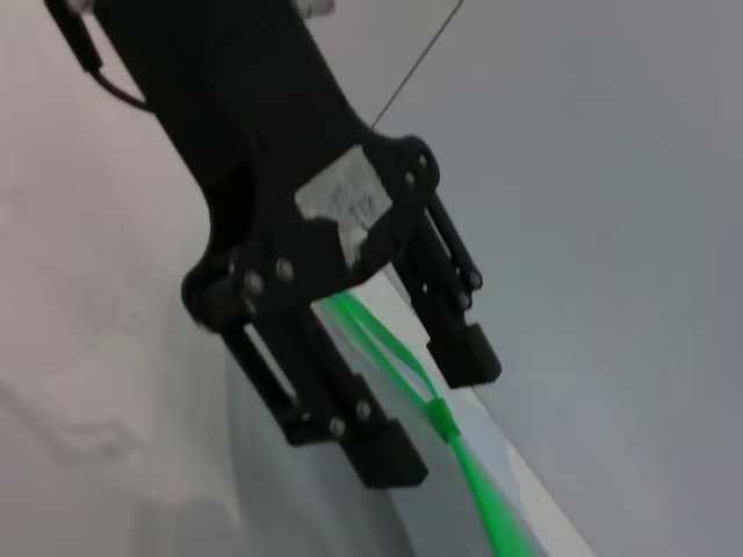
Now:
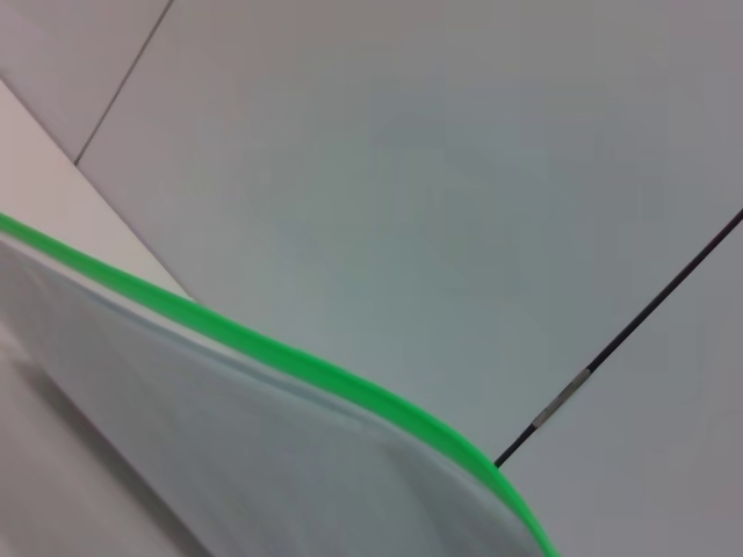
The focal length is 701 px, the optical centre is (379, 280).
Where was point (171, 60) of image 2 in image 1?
[427, 99]
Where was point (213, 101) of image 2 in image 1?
[465, 139]
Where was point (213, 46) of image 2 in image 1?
[470, 87]
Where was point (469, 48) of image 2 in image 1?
out of view
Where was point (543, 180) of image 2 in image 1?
out of view
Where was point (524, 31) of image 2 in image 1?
out of view
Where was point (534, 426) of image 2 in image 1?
out of view
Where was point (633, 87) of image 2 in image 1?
out of view
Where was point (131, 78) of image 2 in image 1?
[387, 114]
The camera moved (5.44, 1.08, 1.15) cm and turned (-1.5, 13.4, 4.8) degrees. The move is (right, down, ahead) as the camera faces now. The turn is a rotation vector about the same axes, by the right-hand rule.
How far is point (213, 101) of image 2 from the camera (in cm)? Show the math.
Match in image 1: (465, 139)
Lens distortion: small
Without the rotation = (465, 139) rotated by (1.5, -13.4, -4.8) degrees = (287, 120)
Parallax in x = 287 - 213 = 74 px
Pixels from centre = 287 - 379 = -92 px
Depth = (focal length * move right - pixels from centre * move ahead) / parallax = (701 * 5.44 - (-92) * 1.15) / 74 = (3813.44 - (-105.8)) / 74 = 3919.24 / 74 = 53.0 cm
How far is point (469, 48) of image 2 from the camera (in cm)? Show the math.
Match in image 1: out of view, so can't triangulate
Depth: about 44.3 cm
